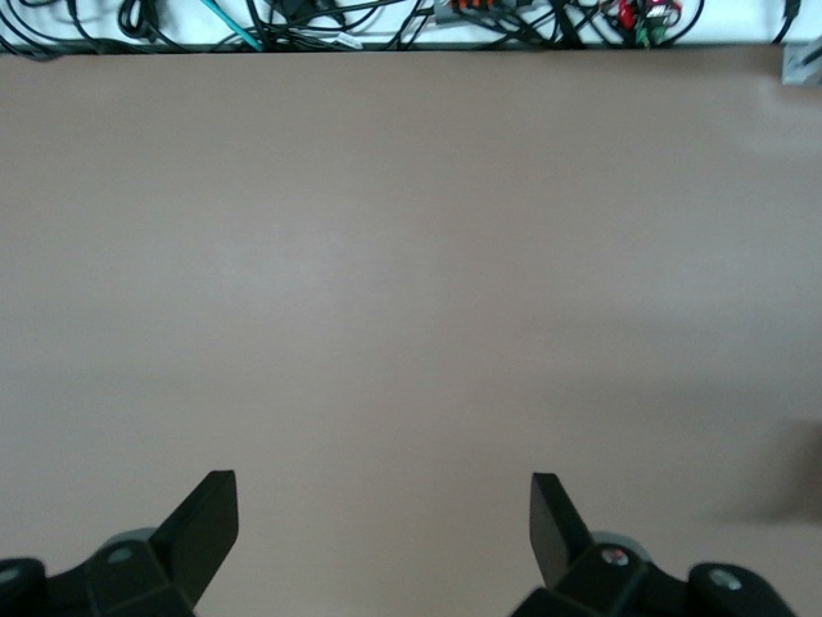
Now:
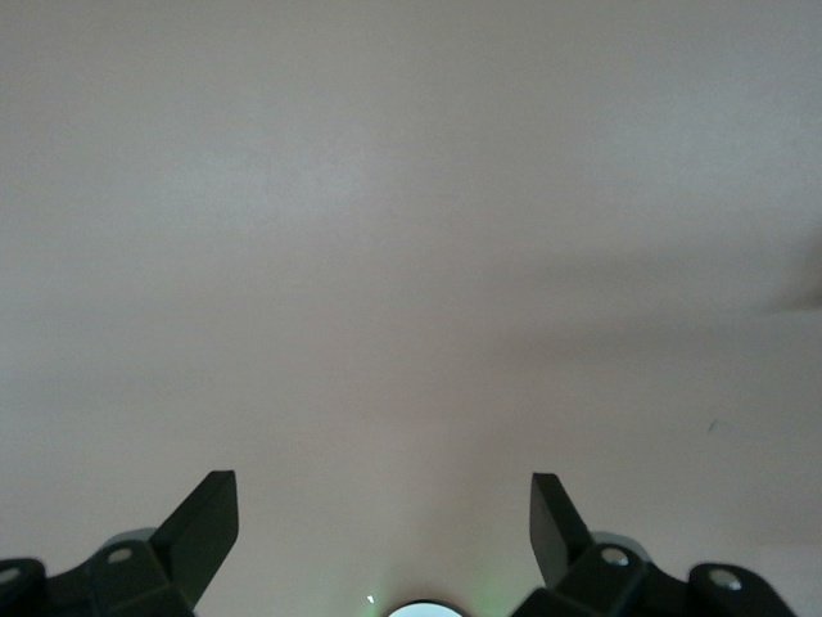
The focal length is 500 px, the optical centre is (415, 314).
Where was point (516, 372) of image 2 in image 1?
[455, 554]
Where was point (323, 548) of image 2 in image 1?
out of view
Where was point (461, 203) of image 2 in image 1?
[413, 379]
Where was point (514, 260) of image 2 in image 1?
[460, 440]
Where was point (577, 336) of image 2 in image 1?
[519, 524]
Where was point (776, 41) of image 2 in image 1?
[721, 264]
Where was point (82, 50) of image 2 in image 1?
[81, 201]
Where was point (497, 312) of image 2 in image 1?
[440, 491]
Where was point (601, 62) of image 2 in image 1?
[557, 263]
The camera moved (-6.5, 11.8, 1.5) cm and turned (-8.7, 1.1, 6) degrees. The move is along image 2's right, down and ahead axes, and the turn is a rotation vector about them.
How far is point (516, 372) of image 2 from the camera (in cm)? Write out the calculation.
Same point in image 1: (455, 554)
Lens distortion: small
Without the rotation = (455, 554) rotated by (8.7, -1.1, -6) degrees = (463, 462)
Disparity in y = 462 - 372 = 90 px
Pixels from centre = 462 - 314 = 148 px
Depth = (focal length * move down - pixels from centre * move ahead) / disparity = (500 * 11.8 - 148 * 1.5) / 90 = (5900 - 222) / 90 = 5678 / 90 = 63.1 cm
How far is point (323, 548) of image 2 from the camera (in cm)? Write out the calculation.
Same point in image 1: out of view, so can't triangulate
Estimated depth ≈ 68.8 cm
